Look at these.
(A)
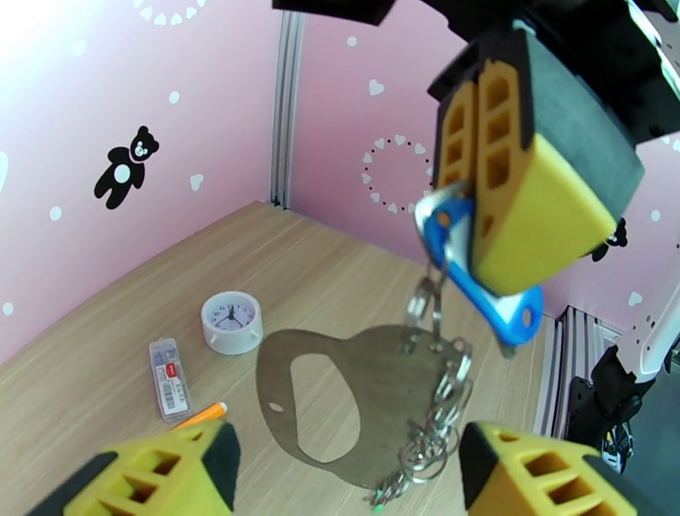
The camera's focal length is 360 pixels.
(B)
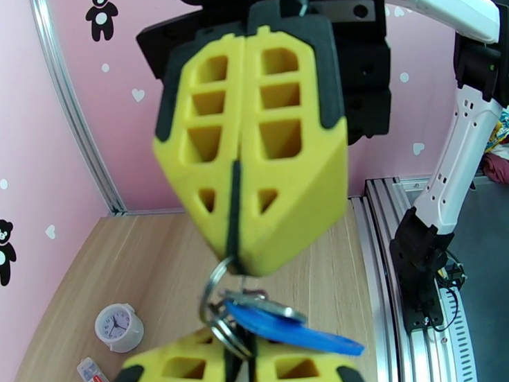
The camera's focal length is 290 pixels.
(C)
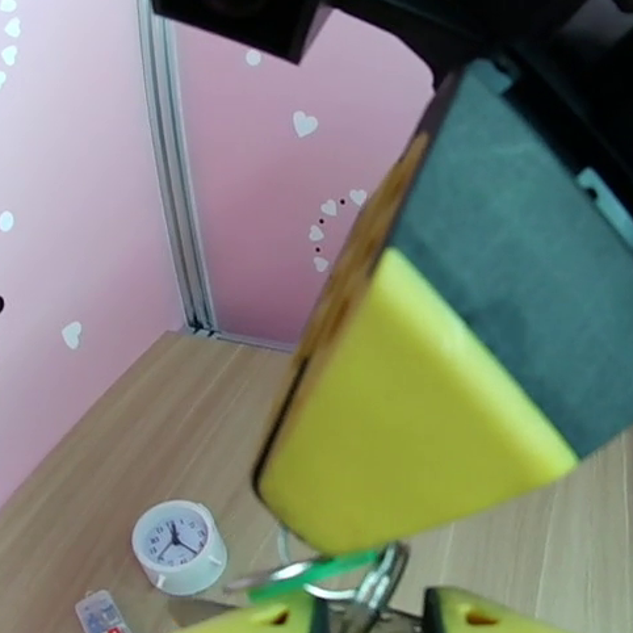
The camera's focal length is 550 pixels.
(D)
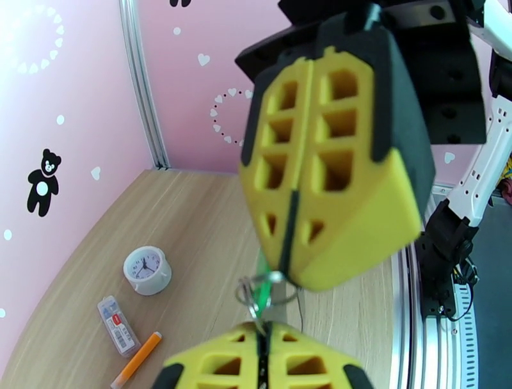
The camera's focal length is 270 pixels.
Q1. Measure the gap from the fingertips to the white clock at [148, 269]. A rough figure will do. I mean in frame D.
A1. approx. 17 inches

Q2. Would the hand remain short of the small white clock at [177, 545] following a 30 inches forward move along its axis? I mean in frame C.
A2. no

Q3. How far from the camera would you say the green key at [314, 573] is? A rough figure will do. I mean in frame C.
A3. approx. 3 inches

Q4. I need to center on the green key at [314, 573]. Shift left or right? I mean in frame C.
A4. left

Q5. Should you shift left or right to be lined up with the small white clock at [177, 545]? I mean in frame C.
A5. left

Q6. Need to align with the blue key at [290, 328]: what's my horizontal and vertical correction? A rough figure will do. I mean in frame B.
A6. right 0 inches and up 1 inch

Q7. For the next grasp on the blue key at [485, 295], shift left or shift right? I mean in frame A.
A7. right

